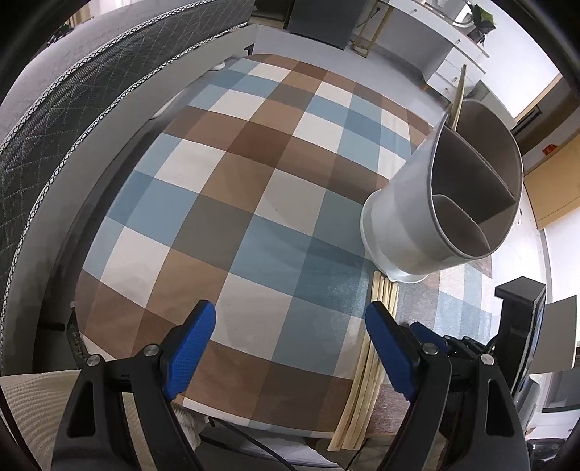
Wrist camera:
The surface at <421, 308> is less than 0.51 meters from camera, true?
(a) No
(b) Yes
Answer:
b
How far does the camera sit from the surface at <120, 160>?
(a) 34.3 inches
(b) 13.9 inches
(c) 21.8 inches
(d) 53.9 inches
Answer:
c
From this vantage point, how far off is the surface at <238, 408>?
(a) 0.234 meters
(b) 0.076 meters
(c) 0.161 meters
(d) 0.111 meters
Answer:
c
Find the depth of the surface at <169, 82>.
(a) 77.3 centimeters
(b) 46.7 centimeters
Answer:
b
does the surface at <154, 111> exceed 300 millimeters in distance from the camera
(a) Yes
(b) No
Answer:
a
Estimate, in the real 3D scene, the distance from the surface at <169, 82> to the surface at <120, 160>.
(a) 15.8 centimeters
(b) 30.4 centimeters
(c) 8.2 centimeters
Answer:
b
